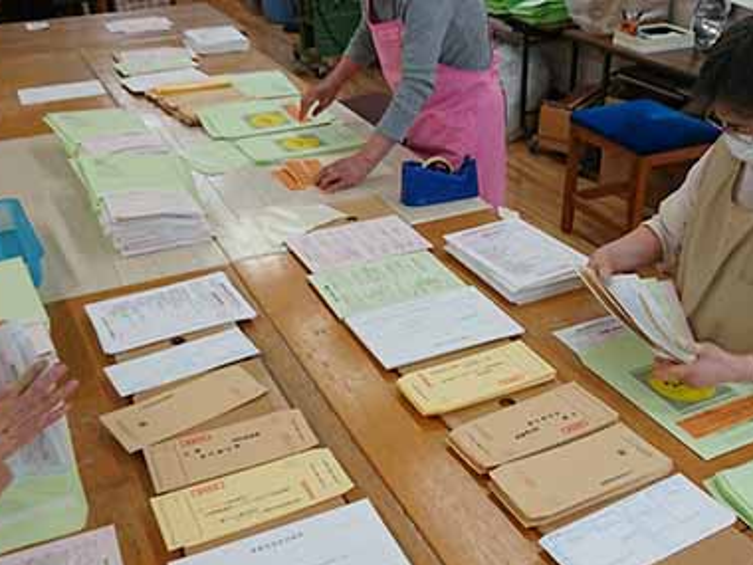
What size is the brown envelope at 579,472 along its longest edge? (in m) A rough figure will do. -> 0.2 metres
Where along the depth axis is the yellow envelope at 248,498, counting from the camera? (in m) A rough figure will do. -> 1.3 metres
